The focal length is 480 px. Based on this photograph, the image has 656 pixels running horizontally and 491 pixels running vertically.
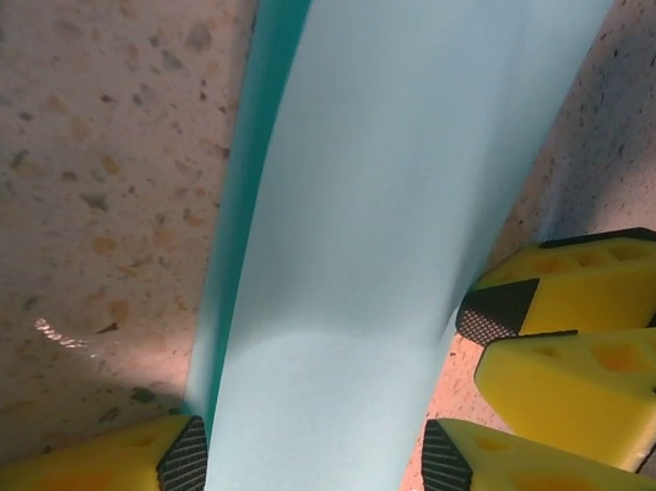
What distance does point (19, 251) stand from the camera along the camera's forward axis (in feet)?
0.193

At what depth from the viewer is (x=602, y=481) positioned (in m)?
0.066

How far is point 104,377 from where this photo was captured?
74 mm

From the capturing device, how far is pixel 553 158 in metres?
0.151

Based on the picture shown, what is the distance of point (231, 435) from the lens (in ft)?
0.326

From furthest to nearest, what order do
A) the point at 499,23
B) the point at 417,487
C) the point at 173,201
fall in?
1. the point at 417,487
2. the point at 499,23
3. the point at 173,201

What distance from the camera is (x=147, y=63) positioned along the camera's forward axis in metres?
0.061

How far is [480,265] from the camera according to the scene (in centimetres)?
14.5

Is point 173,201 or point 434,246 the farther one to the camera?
point 434,246

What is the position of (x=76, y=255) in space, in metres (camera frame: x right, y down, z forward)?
(-0.035, 0.001, 0.064)

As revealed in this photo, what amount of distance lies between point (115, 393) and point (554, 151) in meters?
0.138

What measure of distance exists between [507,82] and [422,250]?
0.045 m

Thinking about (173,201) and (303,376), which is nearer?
(173,201)

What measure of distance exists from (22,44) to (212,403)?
6.8 centimetres

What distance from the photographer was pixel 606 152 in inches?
7.06

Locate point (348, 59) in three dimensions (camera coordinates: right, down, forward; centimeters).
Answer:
(0.3, -3.2, 8.2)

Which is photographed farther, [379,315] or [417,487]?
[417,487]

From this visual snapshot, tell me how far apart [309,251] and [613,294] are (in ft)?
0.333

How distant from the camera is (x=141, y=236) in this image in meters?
0.069

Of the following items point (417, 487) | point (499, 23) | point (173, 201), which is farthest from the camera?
point (417, 487)

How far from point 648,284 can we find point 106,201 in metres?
0.147

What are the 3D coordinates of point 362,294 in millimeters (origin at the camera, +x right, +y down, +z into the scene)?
(8, 11, 111)

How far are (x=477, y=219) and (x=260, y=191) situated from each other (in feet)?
0.245
